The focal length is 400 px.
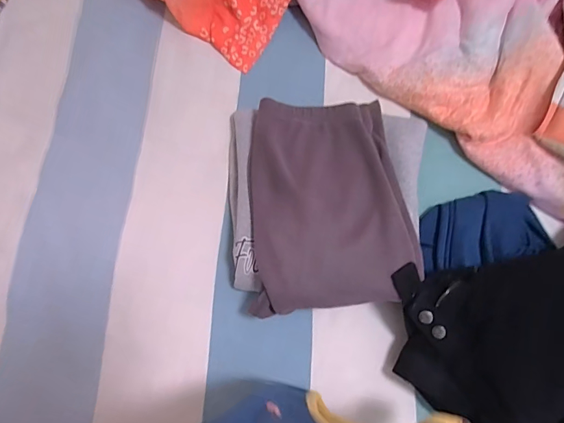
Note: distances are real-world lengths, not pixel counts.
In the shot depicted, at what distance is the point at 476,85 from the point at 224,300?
0.535m

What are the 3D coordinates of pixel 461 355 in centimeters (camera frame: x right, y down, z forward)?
(23.5, 18.8, 53.1)

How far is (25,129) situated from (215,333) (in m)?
0.463

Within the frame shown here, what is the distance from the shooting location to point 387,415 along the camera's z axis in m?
0.574

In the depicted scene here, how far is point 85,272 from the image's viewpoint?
61.0cm

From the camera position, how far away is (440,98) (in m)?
0.660

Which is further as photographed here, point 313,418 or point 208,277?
point 208,277

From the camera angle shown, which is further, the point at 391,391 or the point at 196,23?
the point at 196,23

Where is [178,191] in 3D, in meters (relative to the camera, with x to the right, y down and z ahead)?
(-0.169, -0.033, 0.656)

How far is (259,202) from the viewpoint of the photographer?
57.8 centimetres

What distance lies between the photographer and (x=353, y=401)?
0.582m

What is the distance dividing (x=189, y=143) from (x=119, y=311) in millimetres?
291

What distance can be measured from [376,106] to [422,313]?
33.7 cm

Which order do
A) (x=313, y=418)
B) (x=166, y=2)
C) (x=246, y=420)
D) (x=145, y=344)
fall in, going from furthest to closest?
(x=166, y=2) > (x=145, y=344) > (x=313, y=418) > (x=246, y=420)

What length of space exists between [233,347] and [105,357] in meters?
0.181

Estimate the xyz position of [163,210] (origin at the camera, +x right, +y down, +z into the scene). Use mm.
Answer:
(-188, -1, 637)

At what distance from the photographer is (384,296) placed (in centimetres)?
53.7

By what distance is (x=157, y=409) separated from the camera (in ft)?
1.776

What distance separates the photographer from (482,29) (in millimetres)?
663

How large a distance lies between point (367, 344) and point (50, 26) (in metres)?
0.759

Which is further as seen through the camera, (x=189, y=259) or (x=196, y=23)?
(x=196, y=23)

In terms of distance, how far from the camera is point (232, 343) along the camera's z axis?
60.0cm

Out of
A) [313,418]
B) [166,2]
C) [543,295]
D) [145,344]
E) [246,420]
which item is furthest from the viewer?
[166,2]
